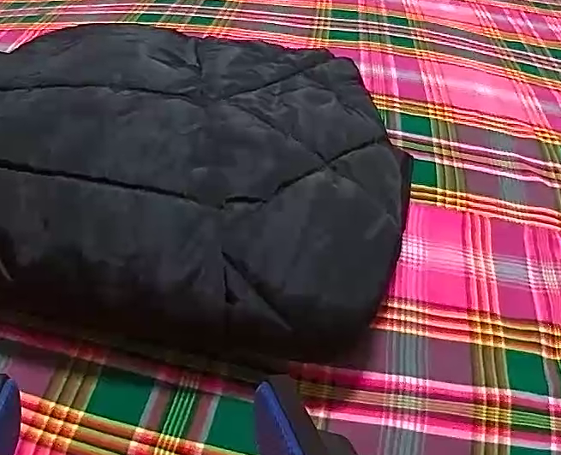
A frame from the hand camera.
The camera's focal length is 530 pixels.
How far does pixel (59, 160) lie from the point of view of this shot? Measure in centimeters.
29.1 centimeters.
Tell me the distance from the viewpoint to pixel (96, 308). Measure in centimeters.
28.4 centimeters.
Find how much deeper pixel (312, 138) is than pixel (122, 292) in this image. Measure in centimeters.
5.6 centimeters.
